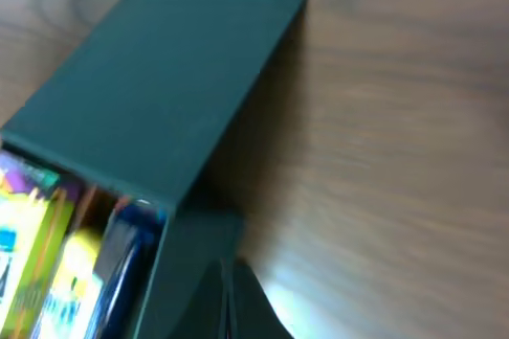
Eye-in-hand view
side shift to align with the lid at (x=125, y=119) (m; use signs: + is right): -0.067
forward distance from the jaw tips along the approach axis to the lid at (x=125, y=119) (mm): 149
